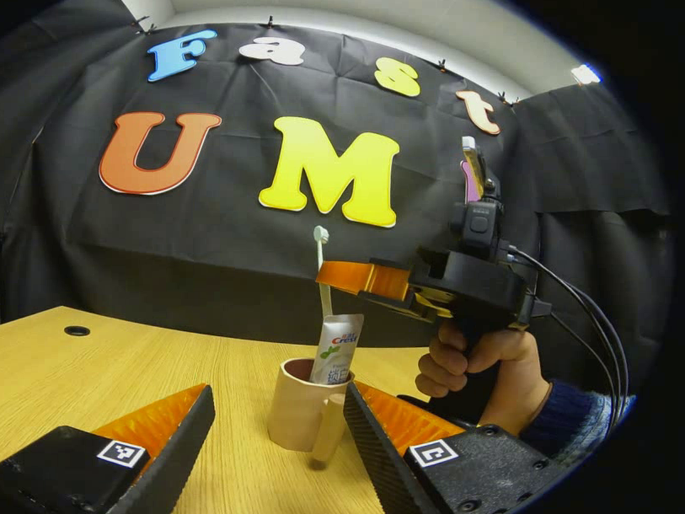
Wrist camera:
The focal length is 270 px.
> Camera-to-pixel <290, 131> range?
Its depth is about 589 mm.
> Report the depth value at pixel <183, 84>.
About 512 mm.
> What depth does the camera see pixel <125, 170> at?
Roughly 443 mm from the viewpoint.
> Is pixel <419, 113> in front of pixel <166, 333>, as seen from the camera?
No.
> Nearer to camera: pixel <507, 329>, or pixel <98, 361>?
The closer one is pixel <507, 329>.
> Estimate the true distance between pixel <419, 113> and pixel <290, 131>.
Approximately 452 mm.
> Report the point-to-point distance between pixel <183, 84> and pixel <166, 333>.
I'd say 753 mm.
